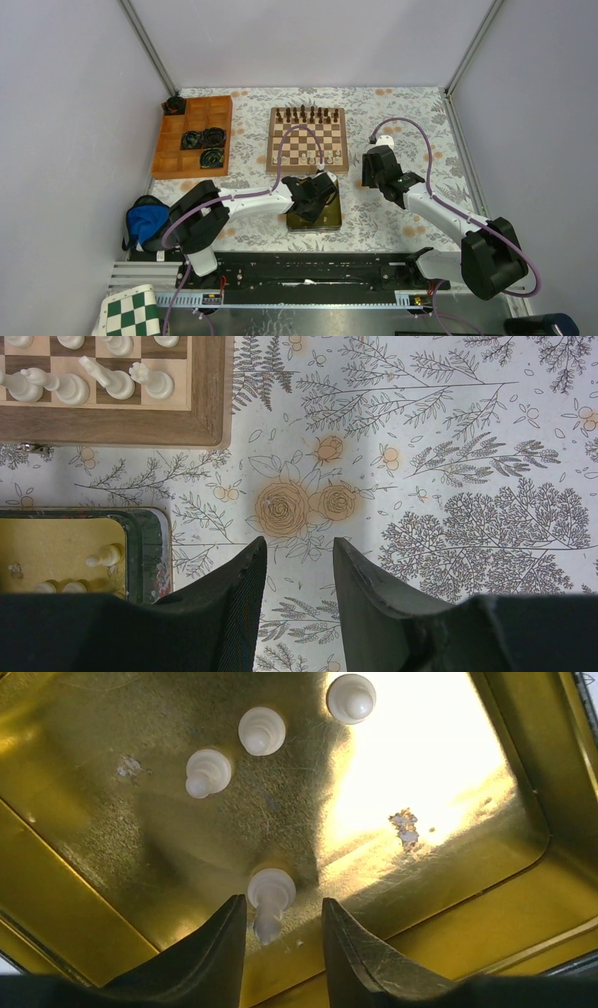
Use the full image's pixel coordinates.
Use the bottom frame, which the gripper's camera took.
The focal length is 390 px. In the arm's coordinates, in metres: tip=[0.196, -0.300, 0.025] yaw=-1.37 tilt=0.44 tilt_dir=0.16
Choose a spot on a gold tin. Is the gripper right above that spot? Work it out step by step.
Gold tin: pixel (486, 897)
Where the gripper would land: (285, 886)
Error right in the picture ≈ 0.083 m
Error up in the picture ≈ -0.004 m
Picture right, in the arm's axes = (cos(yaw), sin(yaw)) = (cos(-1.37), sin(-1.37)) = (0.199, -0.980)
Picture up, in the arm's axes = (-sin(yaw), cos(yaw)) = (0.980, 0.199)
Move = error right × picture right + error up × picture up = 0.083 × (0.199, -0.980) + (-0.004) × (0.980, 0.199) = (0.013, -0.082) m
Goal = tip + move = (0.196, -0.300) + (0.013, -0.082) = (0.209, -0.382) m
Distance to move = √(0.013² + (-0.082)²) = 0.083 m
Lined up (within 0.02 m)? 0.083 ≥ 0.02, so no
